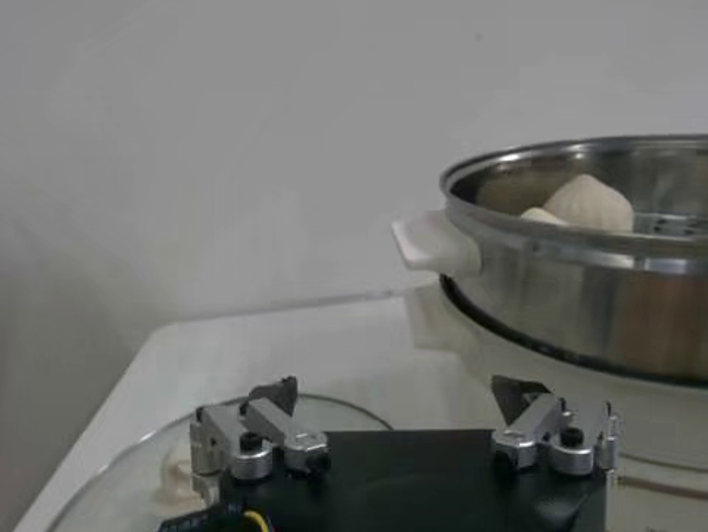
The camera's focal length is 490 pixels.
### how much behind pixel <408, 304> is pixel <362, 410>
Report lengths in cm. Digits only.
8.3

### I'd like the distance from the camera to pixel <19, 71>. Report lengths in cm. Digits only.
57.2

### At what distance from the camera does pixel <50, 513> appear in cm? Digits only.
38.5

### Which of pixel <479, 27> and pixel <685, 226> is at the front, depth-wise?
pixel <685, 226>

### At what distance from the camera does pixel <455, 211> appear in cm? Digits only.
30.1

